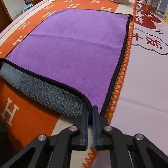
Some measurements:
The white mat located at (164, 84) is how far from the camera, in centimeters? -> Depth: 15.8 cm.
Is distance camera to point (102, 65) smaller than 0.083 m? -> no
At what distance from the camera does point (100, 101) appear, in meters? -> Somewhere near 0.153 m.
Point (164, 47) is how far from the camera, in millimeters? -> It's 202 mm away.
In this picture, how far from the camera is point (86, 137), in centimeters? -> Close to 7.0 cm.
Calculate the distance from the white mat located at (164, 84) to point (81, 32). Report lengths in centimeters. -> The distance is about 23.0 cm.
